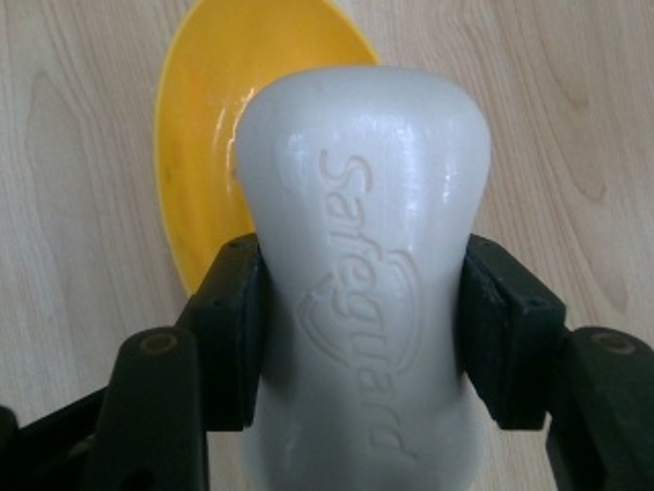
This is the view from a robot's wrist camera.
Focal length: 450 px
Work out how much farther the spot at pixel (23, 146) lies from the camera than the yellow bowl @ (207, 113) does. I need it in m. Tell me briefly. Write 'N/A' for anything that's not in the picture.
I'd say 0.039 metres.
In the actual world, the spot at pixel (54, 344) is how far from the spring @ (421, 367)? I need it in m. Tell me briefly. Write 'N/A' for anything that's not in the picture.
N/A
